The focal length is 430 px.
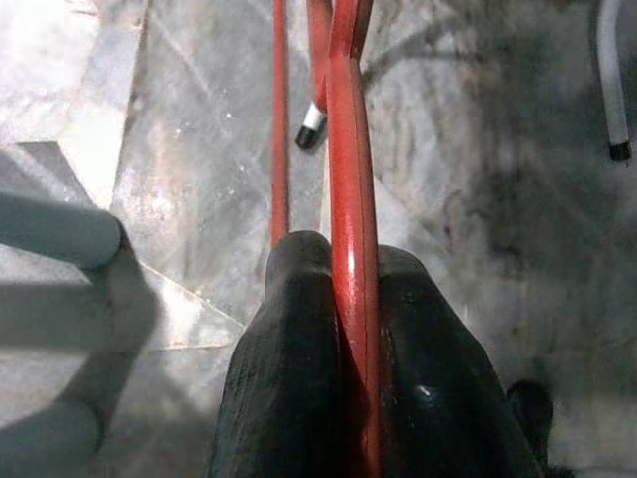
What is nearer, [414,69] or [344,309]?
[344,309]

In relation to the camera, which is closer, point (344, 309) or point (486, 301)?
point (344, 309)

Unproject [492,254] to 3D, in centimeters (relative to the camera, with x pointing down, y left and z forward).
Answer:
(2.3, -26.0, 63.3)

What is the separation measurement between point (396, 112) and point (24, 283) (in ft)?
1.956

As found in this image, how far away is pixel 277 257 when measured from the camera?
0.285 ft

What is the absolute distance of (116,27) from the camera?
661 millimetres

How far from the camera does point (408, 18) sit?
2.234ft

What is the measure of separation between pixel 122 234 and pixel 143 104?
0.201 metres

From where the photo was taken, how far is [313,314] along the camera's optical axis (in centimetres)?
6.2

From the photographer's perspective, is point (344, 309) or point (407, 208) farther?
point (407, 208)

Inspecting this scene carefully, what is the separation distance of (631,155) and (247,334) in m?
0.794

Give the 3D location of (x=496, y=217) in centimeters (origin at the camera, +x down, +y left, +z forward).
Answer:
(-3.2, -26.9, 64.2)

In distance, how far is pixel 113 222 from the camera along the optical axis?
599 millimetres

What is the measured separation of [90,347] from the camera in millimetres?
586

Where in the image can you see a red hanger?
(350,140)

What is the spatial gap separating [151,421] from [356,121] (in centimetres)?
60.9

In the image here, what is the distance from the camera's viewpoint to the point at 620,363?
619 millimetres

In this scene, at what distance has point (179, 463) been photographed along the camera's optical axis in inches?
22.34
